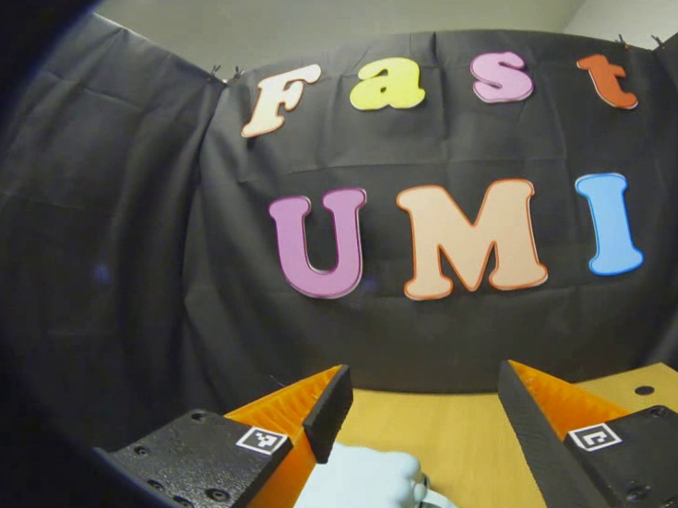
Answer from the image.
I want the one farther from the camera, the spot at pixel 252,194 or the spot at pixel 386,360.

the spot at pixel 252,194

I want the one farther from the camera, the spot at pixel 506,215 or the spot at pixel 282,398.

the spot at pixel 506,215

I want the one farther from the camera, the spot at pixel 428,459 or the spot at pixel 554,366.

the spot at pixel 554,366

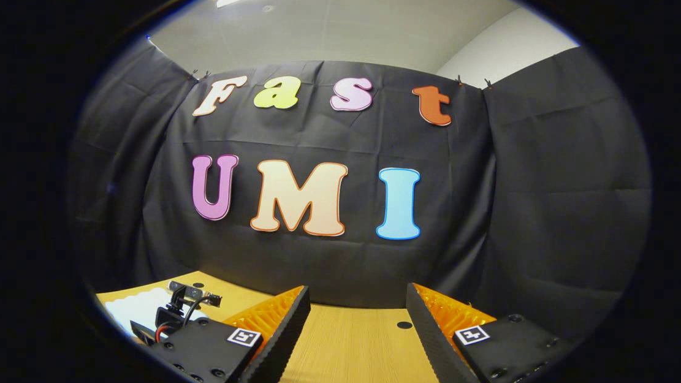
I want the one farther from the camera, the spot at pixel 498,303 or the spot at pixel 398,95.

the spot at pixel 398,95

